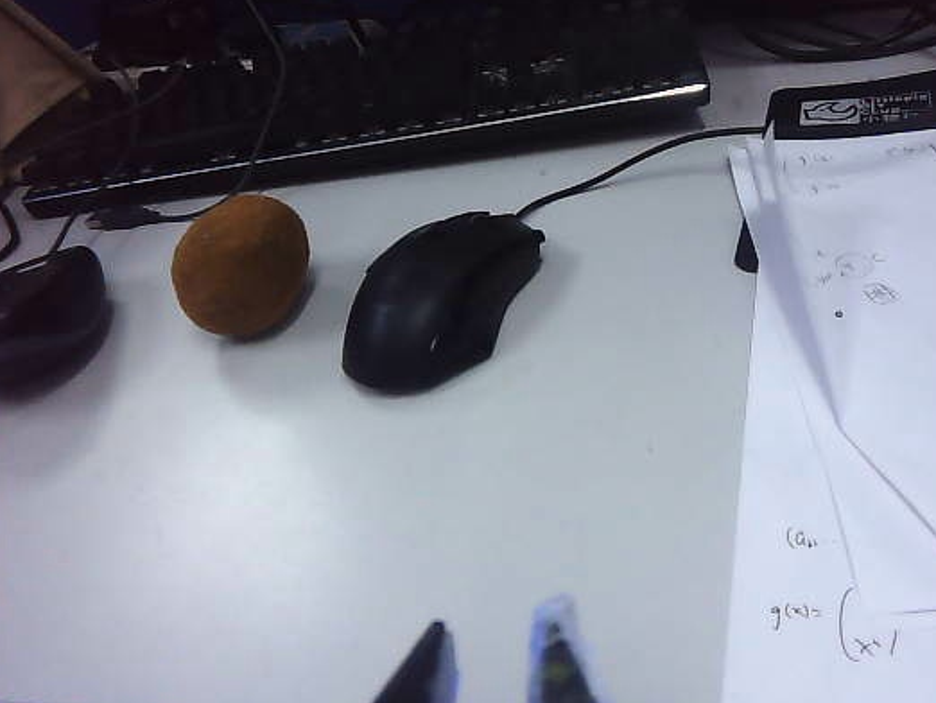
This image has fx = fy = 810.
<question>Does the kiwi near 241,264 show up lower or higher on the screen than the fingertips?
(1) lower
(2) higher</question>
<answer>(2) higher</answer>
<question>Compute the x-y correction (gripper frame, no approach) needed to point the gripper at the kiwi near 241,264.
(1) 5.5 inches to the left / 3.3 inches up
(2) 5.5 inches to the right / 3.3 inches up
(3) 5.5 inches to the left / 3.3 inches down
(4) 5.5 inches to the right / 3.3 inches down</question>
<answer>(3) 5.5 inches to the left / 3.3 inches down</answer>
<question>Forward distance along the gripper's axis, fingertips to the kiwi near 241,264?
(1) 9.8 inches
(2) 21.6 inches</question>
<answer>(1) 9.8 inches</answer>
